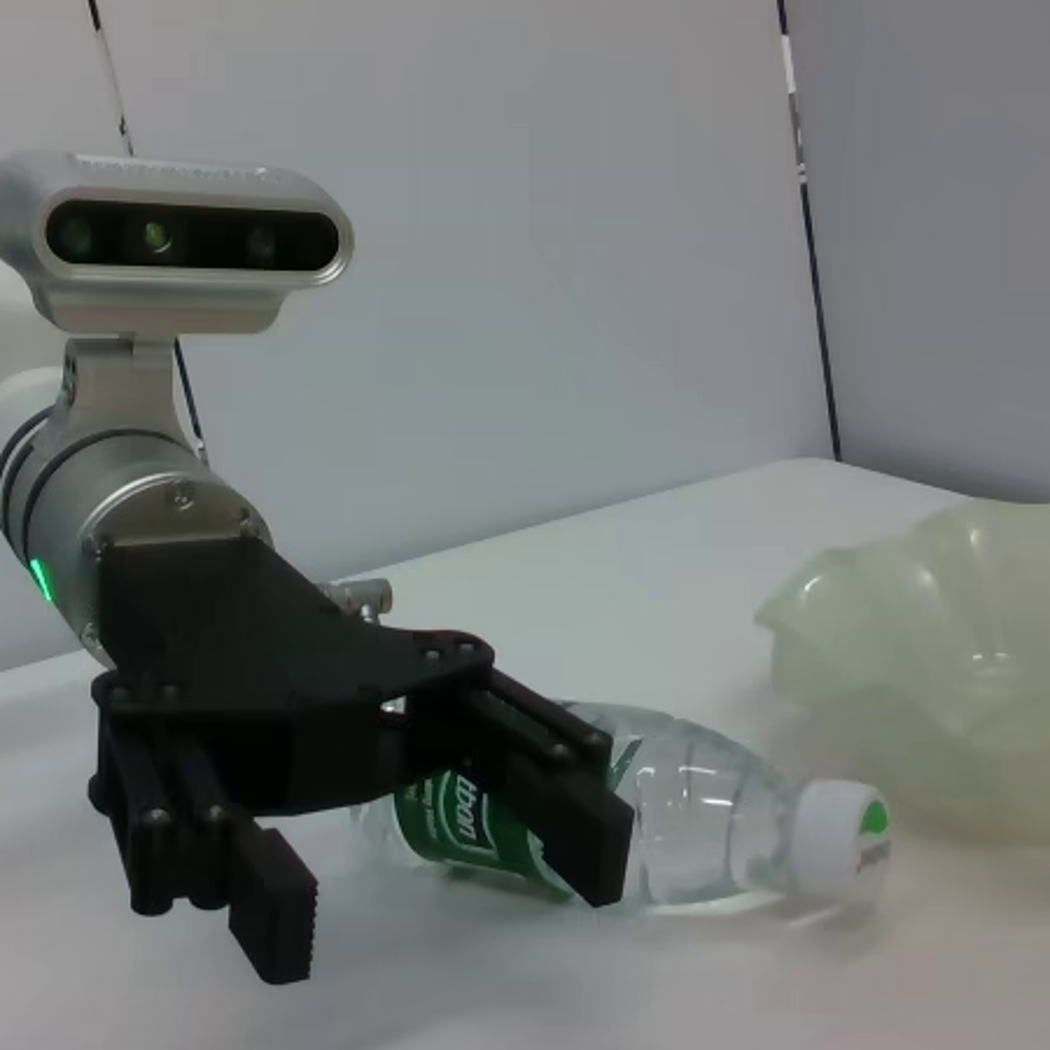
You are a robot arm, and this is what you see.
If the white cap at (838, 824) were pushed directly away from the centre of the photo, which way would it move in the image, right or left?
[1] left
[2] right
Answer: 2
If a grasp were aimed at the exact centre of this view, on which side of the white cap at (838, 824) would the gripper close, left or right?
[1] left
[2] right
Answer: 1
